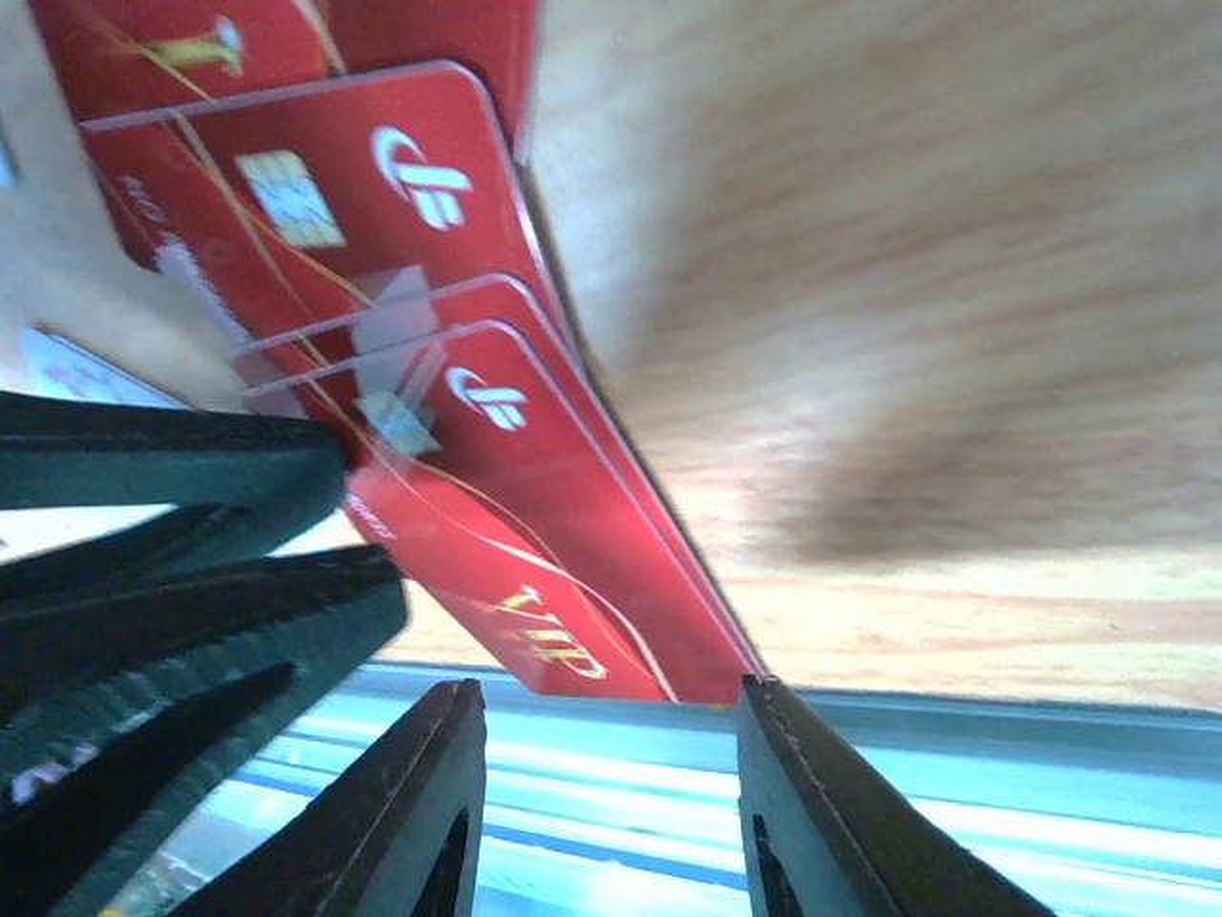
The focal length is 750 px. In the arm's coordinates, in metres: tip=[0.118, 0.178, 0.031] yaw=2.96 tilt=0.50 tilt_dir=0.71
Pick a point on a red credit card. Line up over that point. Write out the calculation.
Red credit card: pixel (125, 56)
Spot straight below the gripper: (663, 568)
Gap right in the picture ≈ -0.059 m
Gap up in the picture ≈ 0.065 m
Picture right, in the arm's axes = (cos(yaw), sin(yaw)) = (cos(2.96), sin(2.96)) = (-0.984, 0.181)
Picture up, in the arm's axes = (-sin(yaw), cos(yaw)) = (-0.181, -0.984)
Move = gap right · picture right + gap up · picture up = -0.059 · (-0.984, 0.181) + 0.065 · (-0.181, -0.984) = (0.046, -0.075) m
New position = tip + move = (0.118, 0.178) + (0.046, -0.075) = (0.164, 0.103) m
Distance to move = √(0.046² + (-0.075)²) = 0.088 m
Lined up already (within 0.02 m)? 0.088 ≥ 0.02, so no
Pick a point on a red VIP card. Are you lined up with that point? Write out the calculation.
Red VIP card: pixel (298, 195)
Spot straight below the gripper: (663, 568)
Gap right in the picture ≈ -0.043 m
Gap up in the picture ≈ 0.053 m
Picture right, in the arm's axes = (cos(yaw), sin(yaw)) = (cos(2.96), sin(2.96)) = (-0.984, 0.181)
Picture up, in the arm's axes = (-sin(yaw), cos(yaw)) = (-0.181, -0.984)
Move = gap right · picture right + gap up · picture up = -0.043 · (-0.984, 0.181) + 0.053 · (-0.181, -0.984) = (0.033, -0.060) m
New position = tip + move = (0.118, 0.178) + (0.033, -0.060) = (0.151, 0.118) m
Distance to move = √(0.033² + (-0.060)²) = 0.068 m
Lined up (within 0.02 m)? 0.068 ≥ 0.02, so no
